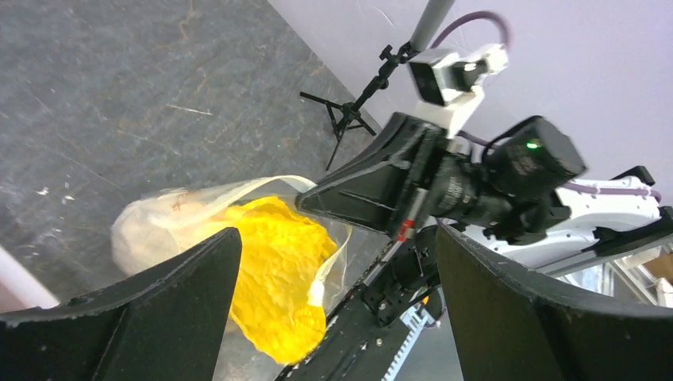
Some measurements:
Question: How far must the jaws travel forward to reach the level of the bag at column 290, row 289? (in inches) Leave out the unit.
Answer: 1.4

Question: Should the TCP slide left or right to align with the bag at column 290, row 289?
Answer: left

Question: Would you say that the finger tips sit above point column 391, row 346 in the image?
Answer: yes

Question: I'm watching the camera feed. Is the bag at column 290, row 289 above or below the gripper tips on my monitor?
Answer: below

